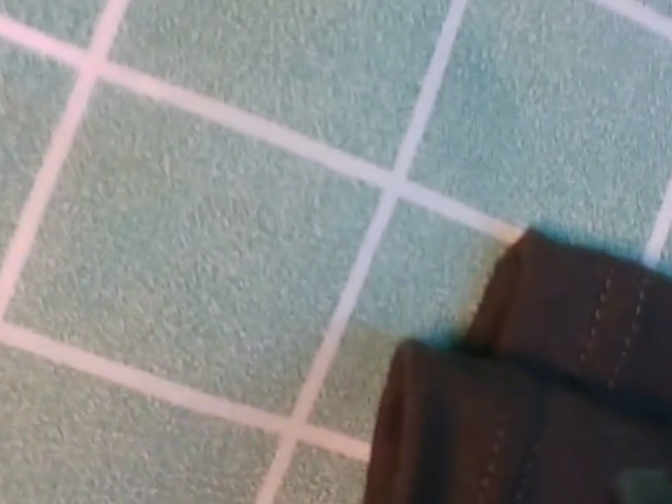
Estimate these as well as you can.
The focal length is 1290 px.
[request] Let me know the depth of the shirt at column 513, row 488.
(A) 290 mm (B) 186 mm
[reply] B
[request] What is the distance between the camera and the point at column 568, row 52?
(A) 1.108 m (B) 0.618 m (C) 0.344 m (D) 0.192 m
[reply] D
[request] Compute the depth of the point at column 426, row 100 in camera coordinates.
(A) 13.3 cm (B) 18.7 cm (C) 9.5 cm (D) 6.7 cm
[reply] B
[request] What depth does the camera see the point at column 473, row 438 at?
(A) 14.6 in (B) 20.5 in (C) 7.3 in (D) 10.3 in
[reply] C
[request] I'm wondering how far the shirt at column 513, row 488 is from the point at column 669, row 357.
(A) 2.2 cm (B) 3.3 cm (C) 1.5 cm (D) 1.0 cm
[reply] B
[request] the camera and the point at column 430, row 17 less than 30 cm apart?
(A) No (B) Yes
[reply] B
